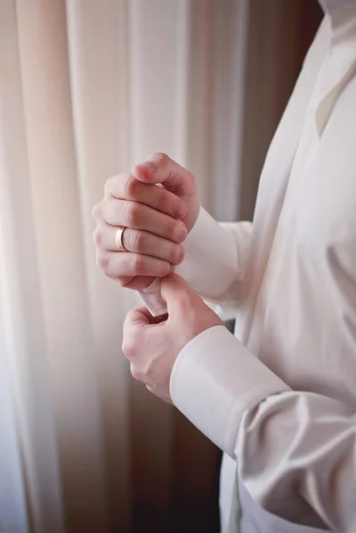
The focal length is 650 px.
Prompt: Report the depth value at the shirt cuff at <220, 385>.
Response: ~615 mm

